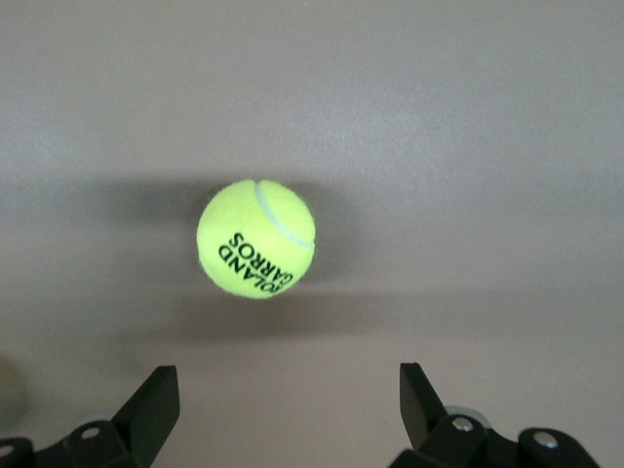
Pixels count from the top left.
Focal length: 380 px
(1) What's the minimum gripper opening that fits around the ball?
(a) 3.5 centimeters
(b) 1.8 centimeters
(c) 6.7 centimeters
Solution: (c)
